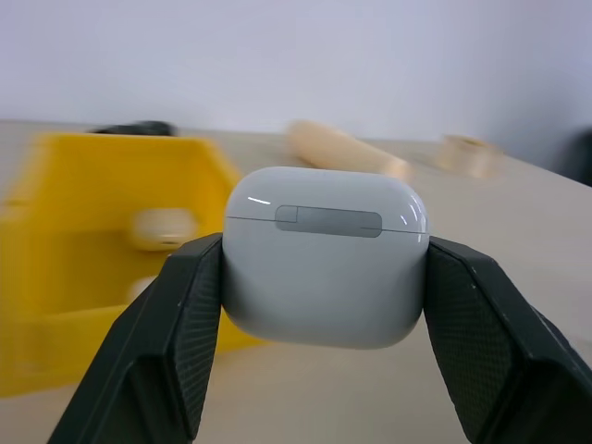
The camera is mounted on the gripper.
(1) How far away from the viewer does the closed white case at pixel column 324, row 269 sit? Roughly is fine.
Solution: 9 centimeters
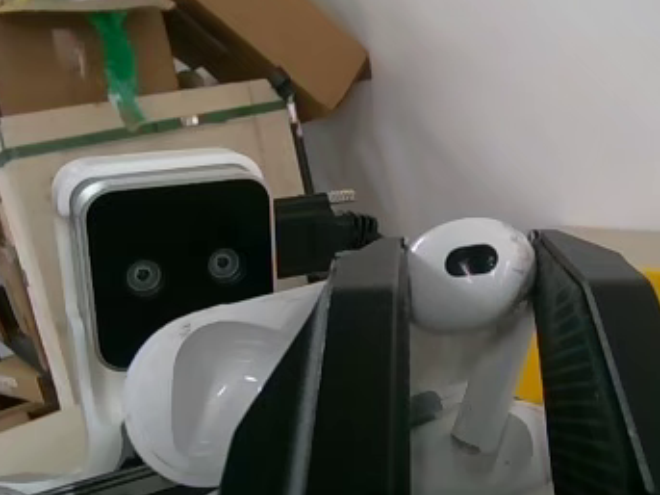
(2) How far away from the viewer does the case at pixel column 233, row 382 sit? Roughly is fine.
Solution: 14 centimeters
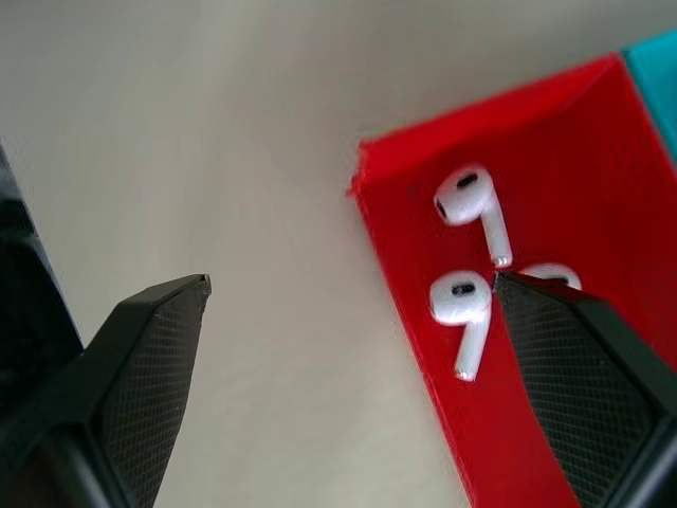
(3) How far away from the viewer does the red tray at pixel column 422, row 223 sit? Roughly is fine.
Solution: 17 centimeters
